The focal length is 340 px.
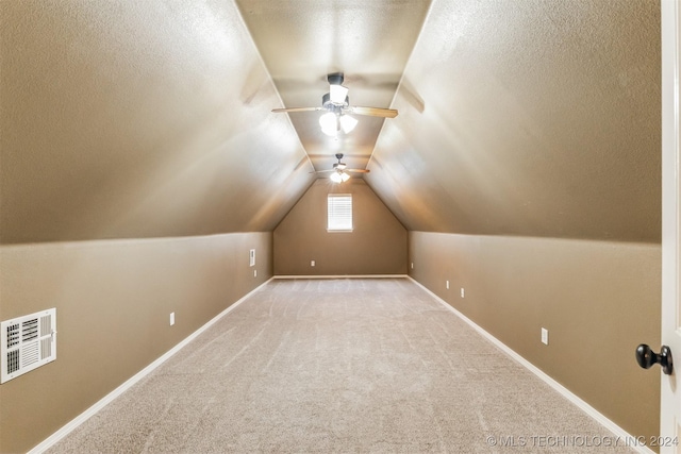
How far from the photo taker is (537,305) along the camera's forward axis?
2916mm

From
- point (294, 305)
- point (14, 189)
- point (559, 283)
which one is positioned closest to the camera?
point (14, 189)

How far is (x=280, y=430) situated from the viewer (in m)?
2.12

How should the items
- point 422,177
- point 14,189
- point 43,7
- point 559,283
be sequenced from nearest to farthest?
1. point 43,7
2. point 14,189
3. point 559,283
4. point 422,177

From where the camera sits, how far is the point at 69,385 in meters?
2.15

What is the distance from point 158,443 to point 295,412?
0.83 metres

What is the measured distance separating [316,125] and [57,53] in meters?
2.78

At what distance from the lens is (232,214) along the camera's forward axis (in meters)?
4.74

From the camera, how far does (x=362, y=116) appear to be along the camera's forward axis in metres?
3.58

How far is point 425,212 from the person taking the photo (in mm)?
5586

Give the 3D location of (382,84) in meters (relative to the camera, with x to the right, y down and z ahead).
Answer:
(0.35, -1.20, 2.87)

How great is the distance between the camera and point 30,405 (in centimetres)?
188

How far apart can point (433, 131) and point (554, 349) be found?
2042 millimetres

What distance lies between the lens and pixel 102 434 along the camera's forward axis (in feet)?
6.84

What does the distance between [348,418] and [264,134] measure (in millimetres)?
2650

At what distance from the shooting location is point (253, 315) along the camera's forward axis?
16.2 feet

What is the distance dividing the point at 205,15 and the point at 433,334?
3.72m

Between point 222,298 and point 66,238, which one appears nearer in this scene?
point 66,238

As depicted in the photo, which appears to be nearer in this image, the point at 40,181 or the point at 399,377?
the point at 40,181

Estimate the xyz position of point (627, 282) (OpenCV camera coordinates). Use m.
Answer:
(1.68, 0.32, 2.00)

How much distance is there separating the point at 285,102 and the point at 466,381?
9.50 feet

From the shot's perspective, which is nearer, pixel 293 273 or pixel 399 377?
pixel 399 377

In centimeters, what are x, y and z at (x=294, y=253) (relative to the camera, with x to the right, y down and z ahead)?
(-115, 66, 846)
